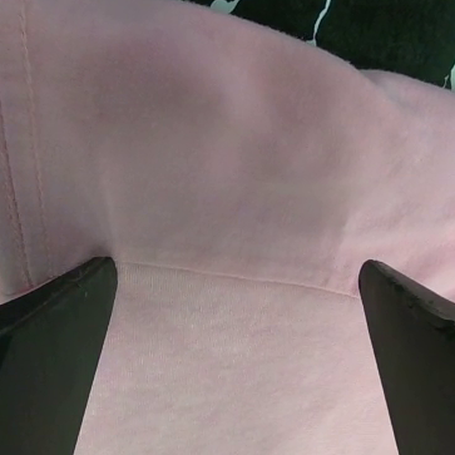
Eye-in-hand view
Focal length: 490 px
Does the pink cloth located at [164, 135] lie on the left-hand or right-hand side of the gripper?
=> It's left for the pink cloth located at [164, 135].
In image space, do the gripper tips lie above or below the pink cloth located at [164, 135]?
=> In the photo, the gripper tips are below the pink cloth located at [164, 135].
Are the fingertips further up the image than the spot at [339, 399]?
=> Yes.
